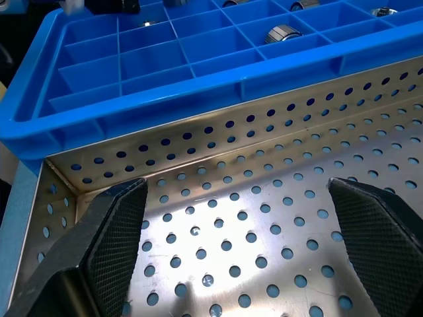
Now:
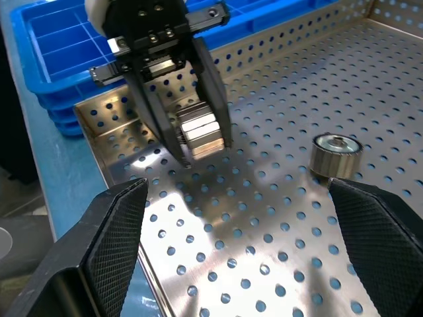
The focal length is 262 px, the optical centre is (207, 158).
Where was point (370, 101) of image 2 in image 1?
out of view
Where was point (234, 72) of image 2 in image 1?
[298, 128]
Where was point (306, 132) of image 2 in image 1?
hidden
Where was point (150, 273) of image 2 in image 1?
out of view
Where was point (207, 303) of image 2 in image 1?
out of view
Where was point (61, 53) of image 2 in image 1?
[78, 69]
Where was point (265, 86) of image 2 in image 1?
[342, 161]
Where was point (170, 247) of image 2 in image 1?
out of view
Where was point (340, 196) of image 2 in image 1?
on the gripper
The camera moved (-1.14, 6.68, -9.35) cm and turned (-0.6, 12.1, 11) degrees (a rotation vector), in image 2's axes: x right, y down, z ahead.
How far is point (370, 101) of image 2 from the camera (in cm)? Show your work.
In image 1: out of view, so can't triangulate
Estimated depth ~ 26.0 cm
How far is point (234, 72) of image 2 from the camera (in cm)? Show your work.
In image 1: (298, 128)
Lens distortion: small
With the camera's turn undone = (298, 128) rotated by (0.6, -12.1, -11) degrees = (233, 116)
Disparity in y = 116 - 72 = 44 px
Pixels from centre = 116 - 158 = -42 px
Depth = (focal length * move down - pixels from centre * move ahead) / disparity = (262 * 6.68 - (-42) * (-9.35)) / 44 = (1750.16 - 392.7) / 44 = 1357.46 / 44 = 30.9 cm
